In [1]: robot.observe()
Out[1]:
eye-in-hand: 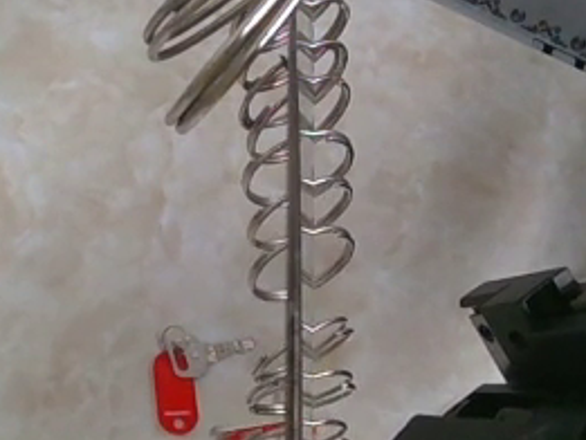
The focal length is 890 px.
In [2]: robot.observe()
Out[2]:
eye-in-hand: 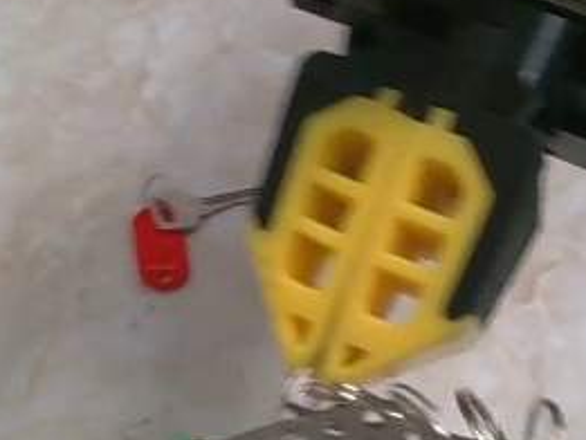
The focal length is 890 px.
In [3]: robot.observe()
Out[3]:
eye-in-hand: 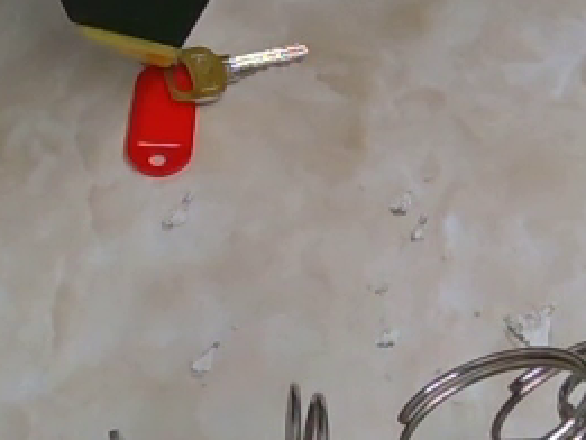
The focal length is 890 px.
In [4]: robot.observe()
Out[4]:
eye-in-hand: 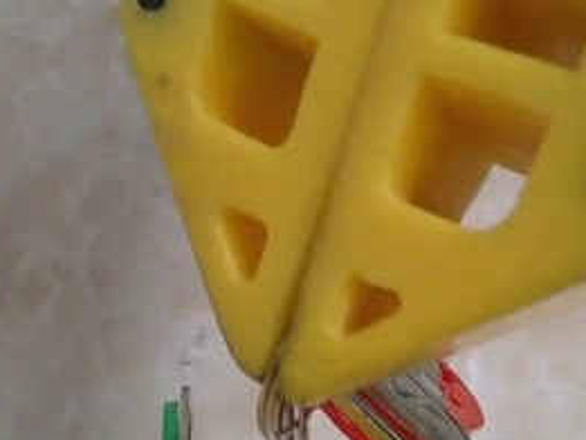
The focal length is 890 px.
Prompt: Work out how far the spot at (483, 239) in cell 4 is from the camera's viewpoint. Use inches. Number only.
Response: 2.6

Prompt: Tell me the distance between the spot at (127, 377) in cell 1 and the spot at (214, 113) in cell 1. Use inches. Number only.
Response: 7.9

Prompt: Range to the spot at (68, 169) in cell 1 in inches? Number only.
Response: 21.5

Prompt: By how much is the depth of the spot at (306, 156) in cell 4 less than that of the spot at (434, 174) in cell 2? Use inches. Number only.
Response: 3.9

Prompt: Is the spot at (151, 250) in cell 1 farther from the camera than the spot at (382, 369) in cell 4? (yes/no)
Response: Yes

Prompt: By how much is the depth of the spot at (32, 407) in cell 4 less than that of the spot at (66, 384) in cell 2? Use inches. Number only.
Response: 3.0

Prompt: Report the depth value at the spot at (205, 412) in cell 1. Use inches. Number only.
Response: 19.0

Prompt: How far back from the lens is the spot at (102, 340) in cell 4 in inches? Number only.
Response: 10.9

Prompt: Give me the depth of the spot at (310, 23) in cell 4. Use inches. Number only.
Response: 2.7

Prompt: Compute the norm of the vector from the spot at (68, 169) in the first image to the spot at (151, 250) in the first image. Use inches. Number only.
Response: 3.0

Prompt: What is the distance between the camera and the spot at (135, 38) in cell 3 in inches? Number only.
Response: 10.9

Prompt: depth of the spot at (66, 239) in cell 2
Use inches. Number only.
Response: 15.4

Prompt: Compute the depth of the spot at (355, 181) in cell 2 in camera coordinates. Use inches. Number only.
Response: 7.4

